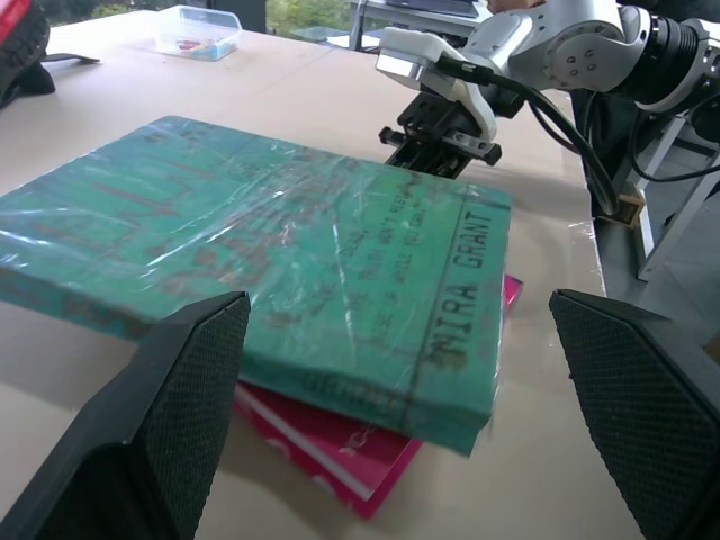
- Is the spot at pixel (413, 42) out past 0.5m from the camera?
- No
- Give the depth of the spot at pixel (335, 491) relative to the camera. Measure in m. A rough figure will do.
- About 0.16m
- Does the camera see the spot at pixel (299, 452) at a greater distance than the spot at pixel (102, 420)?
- Yes
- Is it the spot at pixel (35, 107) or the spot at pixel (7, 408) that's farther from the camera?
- The spot at pixel (35, 107)
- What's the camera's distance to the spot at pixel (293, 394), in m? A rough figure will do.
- About 0.16m
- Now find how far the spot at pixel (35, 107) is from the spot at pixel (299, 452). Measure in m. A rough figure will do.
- About 0.48m
